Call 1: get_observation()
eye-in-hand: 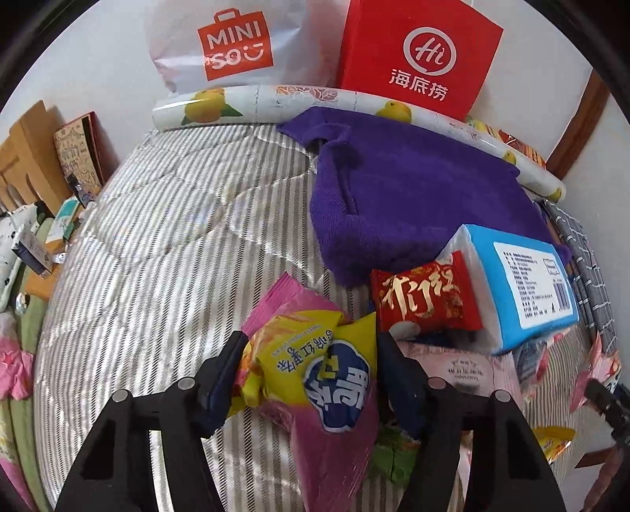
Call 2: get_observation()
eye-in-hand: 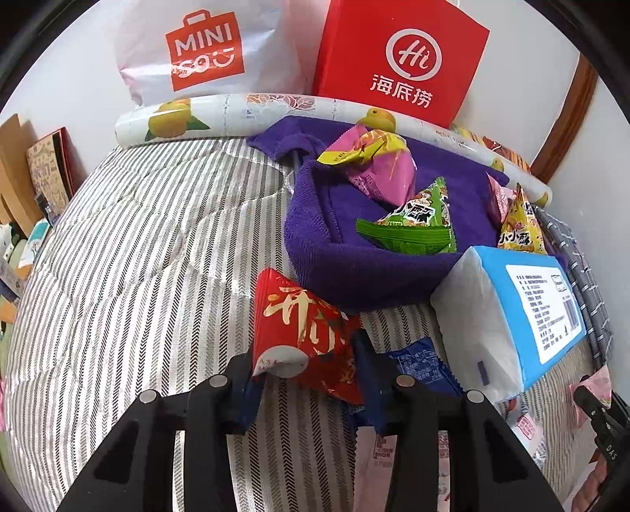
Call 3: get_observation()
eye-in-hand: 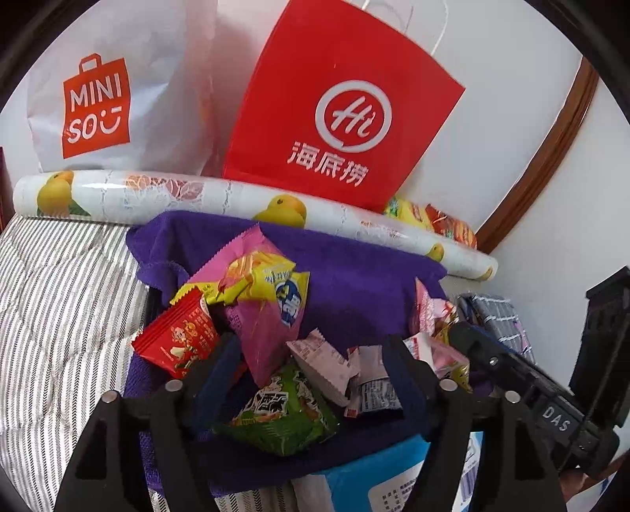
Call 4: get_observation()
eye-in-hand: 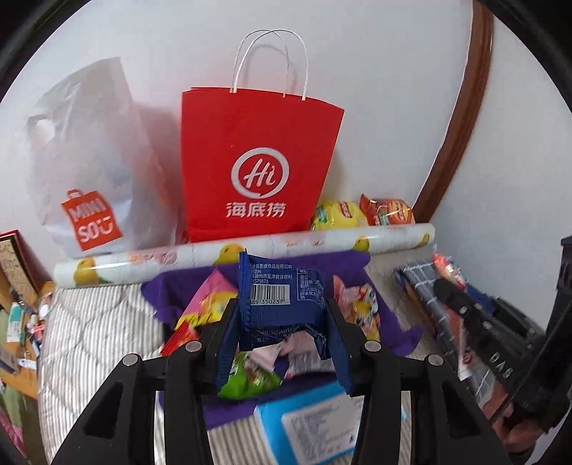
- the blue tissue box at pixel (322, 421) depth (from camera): 6.5 inches
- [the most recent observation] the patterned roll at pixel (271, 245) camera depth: 13.6 inches
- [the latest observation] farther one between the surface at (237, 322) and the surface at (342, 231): the surface at (342, 231)
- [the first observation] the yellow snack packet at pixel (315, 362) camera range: 3.5 inches
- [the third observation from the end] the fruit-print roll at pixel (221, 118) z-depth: 8.5 inches
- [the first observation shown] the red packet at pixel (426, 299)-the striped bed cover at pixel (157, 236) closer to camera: the red packet
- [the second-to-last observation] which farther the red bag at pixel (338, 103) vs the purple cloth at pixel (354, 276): the purple cloth
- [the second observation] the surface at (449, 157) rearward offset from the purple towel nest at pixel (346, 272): 6.2 inches
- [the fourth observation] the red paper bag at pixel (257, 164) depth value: 11.5 inches
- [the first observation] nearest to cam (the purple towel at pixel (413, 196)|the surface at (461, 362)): the surface at (461, 362)
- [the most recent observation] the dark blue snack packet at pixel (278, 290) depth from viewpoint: 4.2 inches
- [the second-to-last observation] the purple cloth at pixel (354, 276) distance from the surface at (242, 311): 6.5 inches
